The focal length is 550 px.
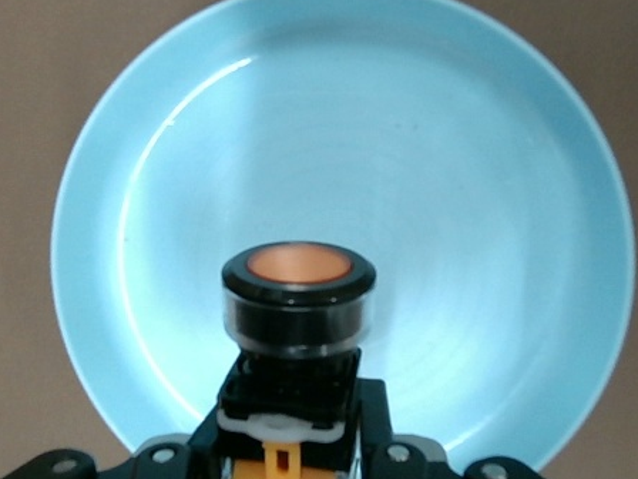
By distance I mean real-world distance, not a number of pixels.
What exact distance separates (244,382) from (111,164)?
95mm

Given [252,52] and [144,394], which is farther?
[144,394]

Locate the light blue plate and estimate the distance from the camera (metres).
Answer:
(376, 117), 0.178 metres

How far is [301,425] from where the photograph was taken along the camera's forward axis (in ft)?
0.377

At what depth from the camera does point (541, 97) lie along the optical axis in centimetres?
16.6

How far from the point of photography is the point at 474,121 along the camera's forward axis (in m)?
0.175

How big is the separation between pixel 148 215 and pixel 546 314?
140 mm

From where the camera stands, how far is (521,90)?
0.167 m

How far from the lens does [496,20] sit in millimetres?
174

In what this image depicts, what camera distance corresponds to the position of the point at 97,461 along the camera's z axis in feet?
0.720

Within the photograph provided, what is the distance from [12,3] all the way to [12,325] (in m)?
0.114

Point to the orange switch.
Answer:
[299,285]

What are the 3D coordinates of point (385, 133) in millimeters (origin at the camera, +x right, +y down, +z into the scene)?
(22, -35, 179)

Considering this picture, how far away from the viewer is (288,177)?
0.608ft

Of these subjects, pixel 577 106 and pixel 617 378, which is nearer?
pixel 577 106

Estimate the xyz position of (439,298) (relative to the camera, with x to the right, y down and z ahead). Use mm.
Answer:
(42, 20, 191)

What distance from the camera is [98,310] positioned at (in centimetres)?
19.3

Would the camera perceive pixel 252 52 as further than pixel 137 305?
No

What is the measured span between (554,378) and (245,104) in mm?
139
